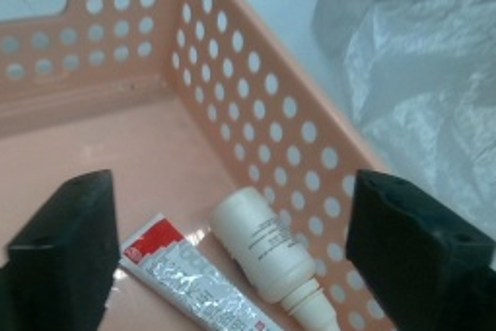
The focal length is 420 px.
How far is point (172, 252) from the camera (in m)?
0.200
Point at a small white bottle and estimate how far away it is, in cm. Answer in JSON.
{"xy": [277, 261], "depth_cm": 19.0}
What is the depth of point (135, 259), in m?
0.199
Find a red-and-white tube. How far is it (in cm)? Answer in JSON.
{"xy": [162, 257], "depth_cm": 19.8}
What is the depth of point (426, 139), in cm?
29.8
